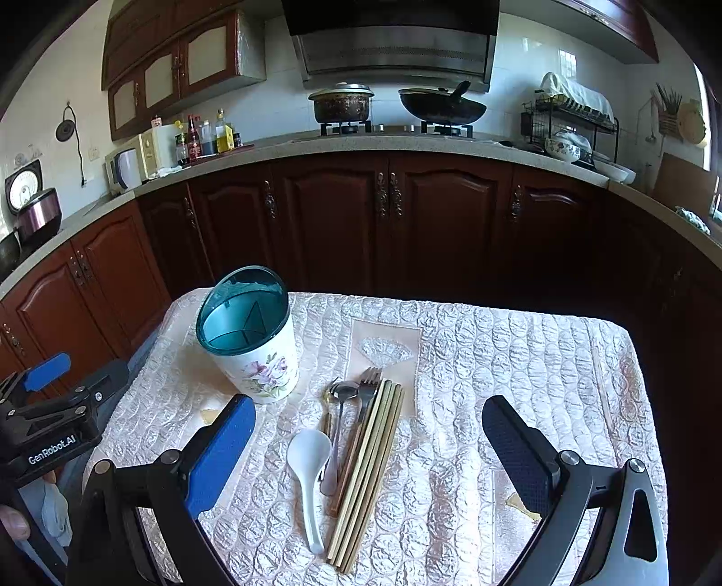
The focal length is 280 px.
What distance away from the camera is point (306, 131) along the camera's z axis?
1172 millimetres

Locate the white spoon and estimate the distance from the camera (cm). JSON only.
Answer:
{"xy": [309, 469], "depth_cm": 26.8}

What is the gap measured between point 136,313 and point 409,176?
136.1cm

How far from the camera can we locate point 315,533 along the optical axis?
0.683 feet

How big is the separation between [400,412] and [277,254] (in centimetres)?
88.1

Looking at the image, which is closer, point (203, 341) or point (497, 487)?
point (497, 487)

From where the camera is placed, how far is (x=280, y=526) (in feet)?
0.705

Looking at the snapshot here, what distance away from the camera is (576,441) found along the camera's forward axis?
25.1cm

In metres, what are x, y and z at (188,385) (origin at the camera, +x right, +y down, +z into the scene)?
(-0.267, 0.100, 0.355)

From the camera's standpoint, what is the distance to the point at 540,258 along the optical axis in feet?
2.791

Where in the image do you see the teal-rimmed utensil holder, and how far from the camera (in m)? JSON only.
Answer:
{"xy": [252, 346], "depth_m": 0.270}

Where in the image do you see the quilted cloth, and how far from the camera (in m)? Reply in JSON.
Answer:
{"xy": [496, 361], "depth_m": 0.353}

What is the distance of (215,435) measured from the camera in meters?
0.079

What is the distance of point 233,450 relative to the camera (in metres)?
0.088

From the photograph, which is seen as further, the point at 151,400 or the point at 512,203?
the point at 512,203

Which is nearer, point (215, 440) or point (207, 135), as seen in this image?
point (215, 440)

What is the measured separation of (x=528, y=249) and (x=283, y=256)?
3.007ft

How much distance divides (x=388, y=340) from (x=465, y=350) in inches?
4.32

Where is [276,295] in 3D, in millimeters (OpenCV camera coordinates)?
(-108, -30, 334)

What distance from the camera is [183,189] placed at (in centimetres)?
87.7
